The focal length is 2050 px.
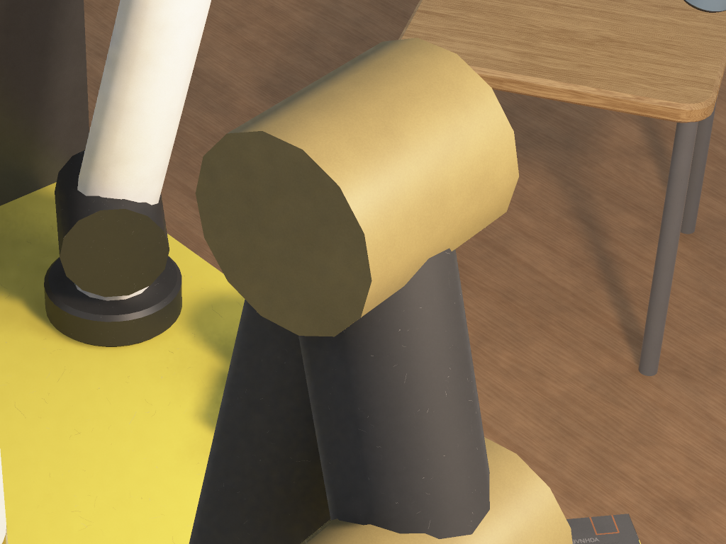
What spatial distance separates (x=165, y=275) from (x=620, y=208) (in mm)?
1609

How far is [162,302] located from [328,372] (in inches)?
37.74

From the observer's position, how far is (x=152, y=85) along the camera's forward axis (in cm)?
167.1

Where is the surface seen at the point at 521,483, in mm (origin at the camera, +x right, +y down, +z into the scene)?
(69, 92, 894)

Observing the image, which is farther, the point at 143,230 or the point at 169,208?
the point at 169,208

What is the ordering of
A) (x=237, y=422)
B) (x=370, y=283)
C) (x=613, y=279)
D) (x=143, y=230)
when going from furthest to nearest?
(x=613, y=279), (x=143, y=230), (x=237, y=422), (x=370, y=283)

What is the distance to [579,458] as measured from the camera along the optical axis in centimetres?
281.5

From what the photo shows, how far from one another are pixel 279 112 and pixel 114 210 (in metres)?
0.916

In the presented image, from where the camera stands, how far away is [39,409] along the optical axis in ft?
5.658

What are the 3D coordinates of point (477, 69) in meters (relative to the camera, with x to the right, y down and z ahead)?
(0.154, -0.273, 2.754)

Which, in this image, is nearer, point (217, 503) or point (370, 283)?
point (370, 283)

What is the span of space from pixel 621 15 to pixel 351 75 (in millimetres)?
2097

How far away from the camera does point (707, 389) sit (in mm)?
2950

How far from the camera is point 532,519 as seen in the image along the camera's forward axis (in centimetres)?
88.8

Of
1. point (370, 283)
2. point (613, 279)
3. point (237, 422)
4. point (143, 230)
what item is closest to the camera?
point (370, 283)

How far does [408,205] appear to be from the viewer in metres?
0.810

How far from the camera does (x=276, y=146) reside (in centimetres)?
80.1

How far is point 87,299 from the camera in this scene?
1.792 meters

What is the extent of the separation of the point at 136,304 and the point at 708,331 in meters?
1.461

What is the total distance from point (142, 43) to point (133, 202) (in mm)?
152

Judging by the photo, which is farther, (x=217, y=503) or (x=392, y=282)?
(x=217, y=503)

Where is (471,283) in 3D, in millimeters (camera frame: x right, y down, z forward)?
(167, 18, 3134)

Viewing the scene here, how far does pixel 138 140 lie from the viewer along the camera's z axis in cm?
170.1
